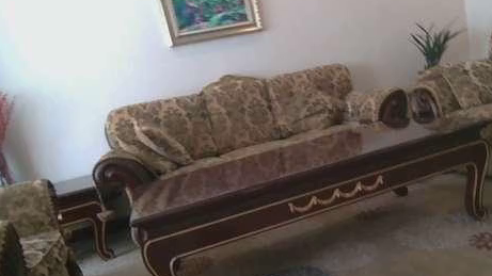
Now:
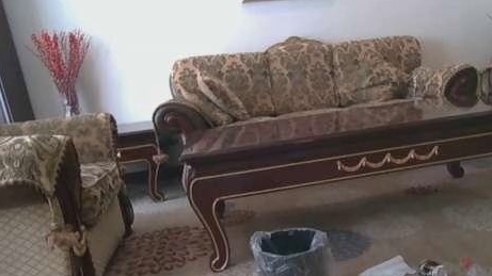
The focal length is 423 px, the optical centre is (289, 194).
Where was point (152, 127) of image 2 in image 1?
[92, 184]
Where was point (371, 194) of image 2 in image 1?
[324, 224]
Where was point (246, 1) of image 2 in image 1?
[174, 45]
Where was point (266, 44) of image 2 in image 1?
[200, 85]
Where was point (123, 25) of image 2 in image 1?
[48, 80]
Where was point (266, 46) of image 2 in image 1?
[200, 87]
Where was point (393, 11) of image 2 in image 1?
[319, 41]
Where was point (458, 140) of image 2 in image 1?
[399, 167]
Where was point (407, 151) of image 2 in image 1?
[354, 184]
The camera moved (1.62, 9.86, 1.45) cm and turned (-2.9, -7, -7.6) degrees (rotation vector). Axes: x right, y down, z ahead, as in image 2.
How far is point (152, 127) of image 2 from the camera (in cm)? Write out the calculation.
Same point in image 1: (92, 184)
Lens distortion: small
With the camera's turn undone = (92, 184) rotated by (2.9, 7, 7.6) degrees = (155, 142)
Parallax in y = 142 - 127 = 15 px
Pixels from centre = 142 - 194 = -52 px
Depth = (focal length * move down - pixels from centre * move ahead) / parallax = (423 * 9.86 - (-52) * 1.45) / 15 = (4170.78 - (-75.4)) / 15 = 4246.18 / 15 = 283.1 cm
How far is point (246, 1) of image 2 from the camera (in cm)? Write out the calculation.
Same point in image 1: (174, 45)
Lens distortion: small
With the camera's turn undone = (174, 45) rotated by (2.9, 7, 7.6) degrees = (248, 14)
Parallax in y = 14 - 1 = 13 px
Pixels from centre = 14 - 194 = -180 px
Depth = (focal length * move down - pixels from centre * move ahead) / parallax = (423 * 9.86 - (-180) * 1.45) / 13 = (4170.78 - (-261)) / 13 = 4431.78 / 13 = 340.9 cm
